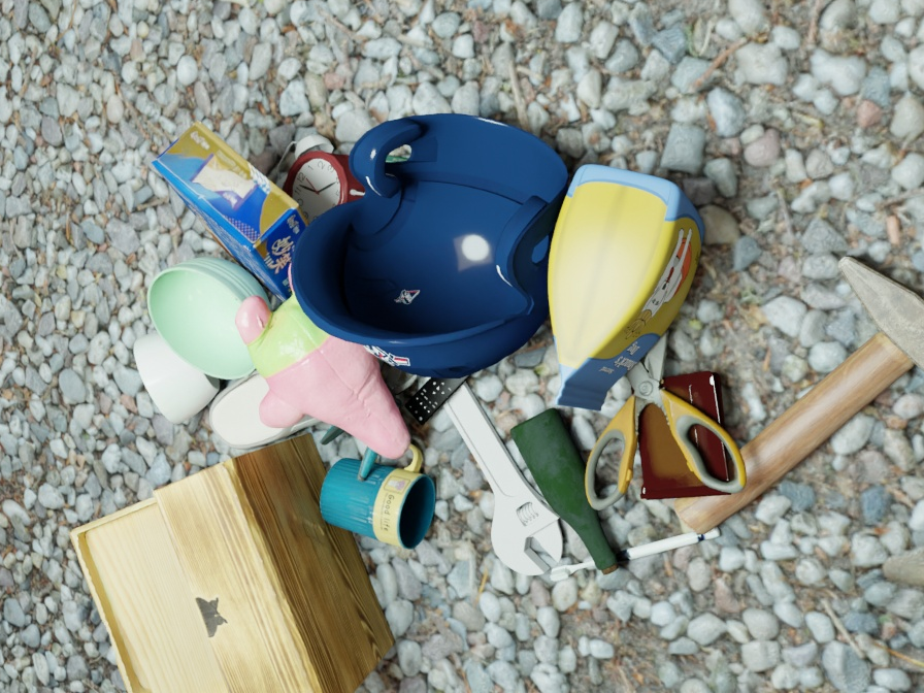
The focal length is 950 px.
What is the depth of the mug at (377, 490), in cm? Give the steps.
Edges: (319, 496), (435, 496)
Real span across the view ≈ 13.1 cm
Span in pixels = 435 - 319 = 116 px
Depth = focal length · real span / span in pixels = 950 · 13.1 / 116 = 107.3 cm
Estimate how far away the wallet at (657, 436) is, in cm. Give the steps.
Edges: (686, 373), (686, 497)
Real span across the view ≈ 11.9 cm
Span in pixels = 497 - 373 = 124 px
Depth = focal length · real span / span in pixels = 950 · 11.9 / 124 = 91.2 cm
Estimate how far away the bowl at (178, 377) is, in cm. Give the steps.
Edges: (134, 345), (208, 404)
Real span across the view ≈ 11.7 cm
Span in pixels = √((208 - 134)² + (404 - 345)²) = 95 px
Depth = focal length · real span / span in pixels = 950 · 11.7 / 95 = 117.0 cm
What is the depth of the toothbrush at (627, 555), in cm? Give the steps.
Edges: (549, 576), (718, 530)
Real span across the view ≈ 17.8 cm
Span in pixels = √((718 - 549)² + (576 - 530)²) = 175 px
Depth = focal length · real span / span in pixels = 950 · 17.8 / 175 = 96.6 cm
